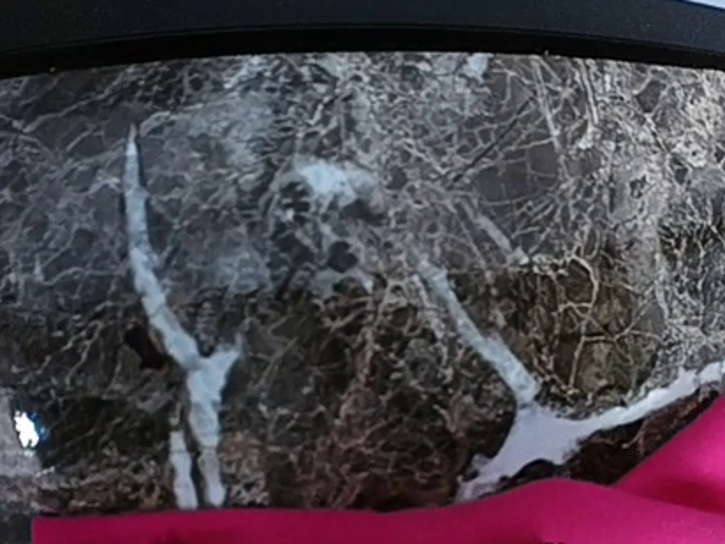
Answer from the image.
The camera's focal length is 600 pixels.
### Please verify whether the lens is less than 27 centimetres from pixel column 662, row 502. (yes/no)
Yes

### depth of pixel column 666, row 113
About 14.0 centimetres

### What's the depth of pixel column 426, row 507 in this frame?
About 11.1 centimetres

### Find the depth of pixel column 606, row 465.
About 12.2 centimetres

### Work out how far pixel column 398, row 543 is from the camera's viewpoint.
About 9.7 centimetres

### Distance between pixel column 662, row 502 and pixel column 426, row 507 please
About 5.2 centimetres

